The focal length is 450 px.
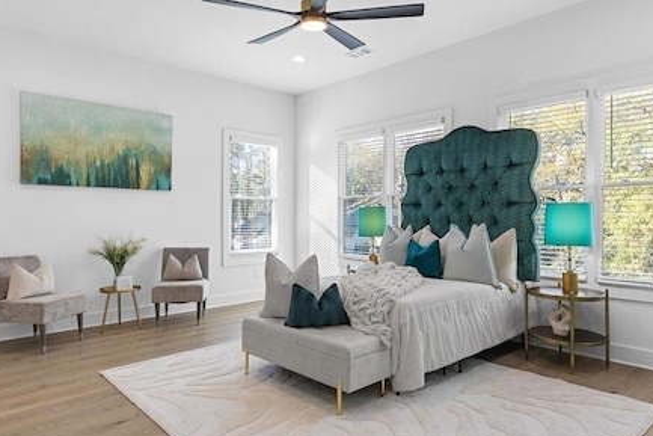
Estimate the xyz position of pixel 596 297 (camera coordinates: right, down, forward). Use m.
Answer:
(2.01, 0.60, 3.35)

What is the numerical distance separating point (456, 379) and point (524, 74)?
2.86 m

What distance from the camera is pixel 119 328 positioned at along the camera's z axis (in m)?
4.75

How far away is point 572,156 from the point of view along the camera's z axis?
4007 mm

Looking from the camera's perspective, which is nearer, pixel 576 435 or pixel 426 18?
pixel 576 435

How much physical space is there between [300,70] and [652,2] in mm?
3538

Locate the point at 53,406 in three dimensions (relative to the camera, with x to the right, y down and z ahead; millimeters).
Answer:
(-1719, 1188, 2801)

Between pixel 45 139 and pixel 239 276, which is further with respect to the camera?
pixel 239 276

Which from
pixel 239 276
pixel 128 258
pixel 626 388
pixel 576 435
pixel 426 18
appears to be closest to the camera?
pixel 576 435

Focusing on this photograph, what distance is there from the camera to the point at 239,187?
6.23m

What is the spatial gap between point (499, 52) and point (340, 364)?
11.4ft

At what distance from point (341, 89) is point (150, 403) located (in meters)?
4.59

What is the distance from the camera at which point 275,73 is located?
5739 millimetres

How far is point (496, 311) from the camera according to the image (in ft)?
12.0

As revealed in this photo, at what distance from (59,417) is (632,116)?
15.2ft

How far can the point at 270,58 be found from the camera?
5.18m

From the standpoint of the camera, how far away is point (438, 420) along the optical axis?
260 cm

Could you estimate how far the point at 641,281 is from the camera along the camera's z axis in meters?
3.58

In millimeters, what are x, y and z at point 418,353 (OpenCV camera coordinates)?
(596, 882, 2911)

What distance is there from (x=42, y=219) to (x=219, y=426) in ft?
10.7

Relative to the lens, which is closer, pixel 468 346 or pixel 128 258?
pixel 468 346

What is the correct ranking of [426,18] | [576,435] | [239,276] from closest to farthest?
[576,435] → [426,18] → [239,276]

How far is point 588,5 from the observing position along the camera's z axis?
12.7 ft
